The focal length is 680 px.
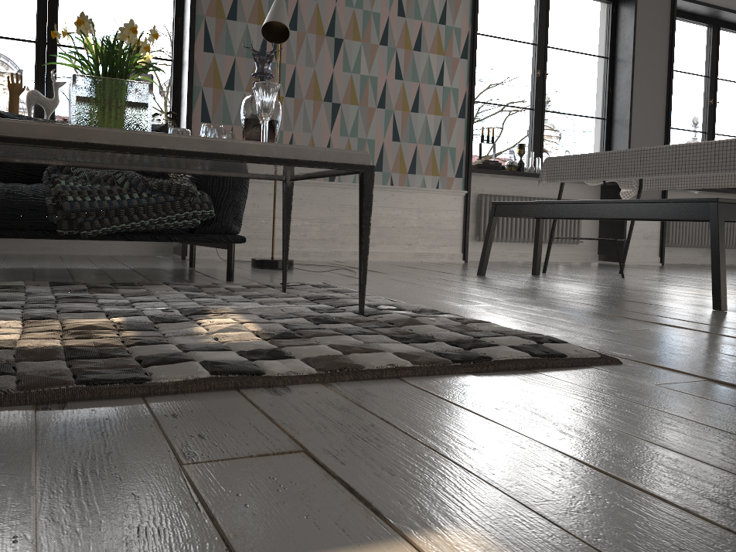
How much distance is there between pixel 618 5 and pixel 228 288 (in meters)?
5.49

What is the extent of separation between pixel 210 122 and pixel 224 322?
326 centimetres

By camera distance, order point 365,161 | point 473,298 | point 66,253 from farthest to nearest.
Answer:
1. point 66,253
2. point 473,298
3. point 365,161

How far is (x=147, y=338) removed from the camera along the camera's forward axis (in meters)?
1.51

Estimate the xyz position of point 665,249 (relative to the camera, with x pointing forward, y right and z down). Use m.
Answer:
(7.17, 3.10, -0.28)

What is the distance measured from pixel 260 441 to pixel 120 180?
7.63 ft

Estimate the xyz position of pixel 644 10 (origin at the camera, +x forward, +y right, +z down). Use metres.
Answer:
(6.40, 2.62, -2.52)

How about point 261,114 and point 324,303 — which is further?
point 324,303

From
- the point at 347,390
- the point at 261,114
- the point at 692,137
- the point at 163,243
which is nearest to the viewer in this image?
the point at 347,390

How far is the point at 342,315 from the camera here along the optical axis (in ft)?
6.67

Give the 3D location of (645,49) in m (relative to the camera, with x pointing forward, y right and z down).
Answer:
(6.44, 2.65, -2.16)

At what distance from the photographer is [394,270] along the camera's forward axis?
4.34 meters

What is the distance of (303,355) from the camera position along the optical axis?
1.40 metres

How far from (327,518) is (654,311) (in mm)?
2279

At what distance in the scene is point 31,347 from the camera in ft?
4.42

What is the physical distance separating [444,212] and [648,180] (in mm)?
1563

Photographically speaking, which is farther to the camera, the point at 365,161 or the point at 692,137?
the point at 692,137

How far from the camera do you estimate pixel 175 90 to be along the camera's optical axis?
475 centimetres

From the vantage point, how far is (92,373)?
1.16 metres

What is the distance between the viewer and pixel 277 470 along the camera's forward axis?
2.70ft

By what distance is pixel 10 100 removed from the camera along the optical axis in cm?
420

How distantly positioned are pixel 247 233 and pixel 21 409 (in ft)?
12.8

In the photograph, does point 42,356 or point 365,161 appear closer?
point 42,356
